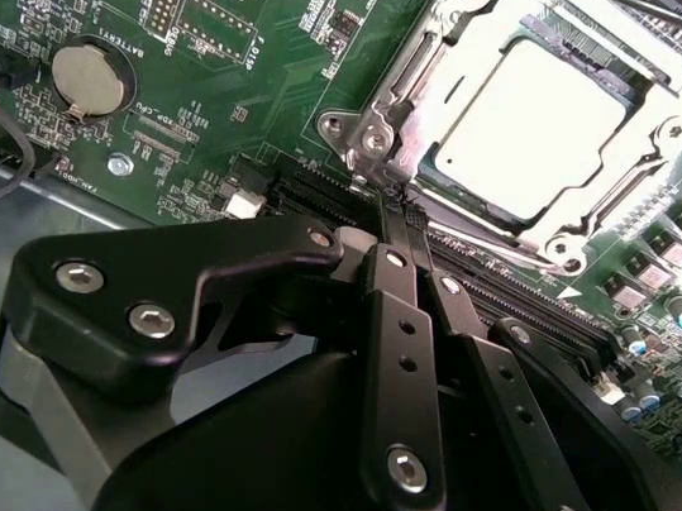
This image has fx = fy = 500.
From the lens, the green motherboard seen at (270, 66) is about 14 centimeters away.
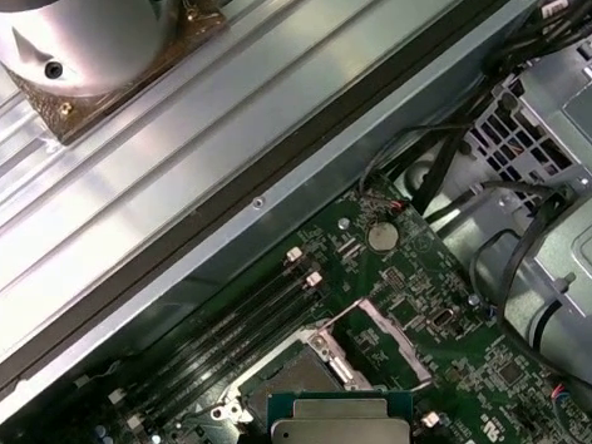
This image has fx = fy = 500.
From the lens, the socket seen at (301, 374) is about 32 centimeters away.
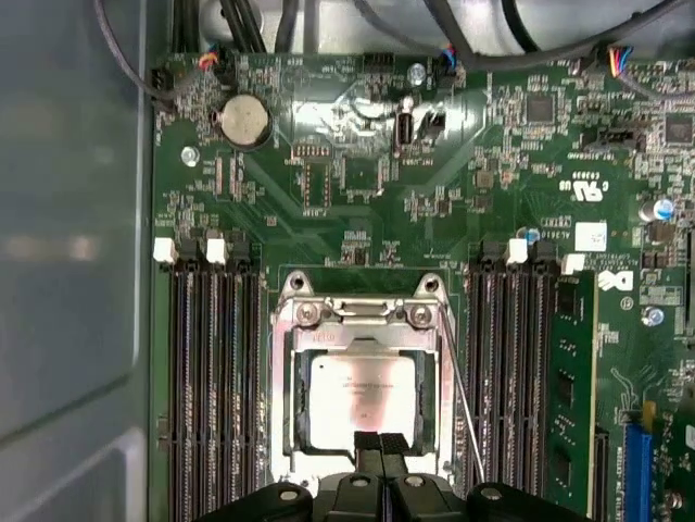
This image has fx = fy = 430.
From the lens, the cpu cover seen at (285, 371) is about 18 centimeters away.
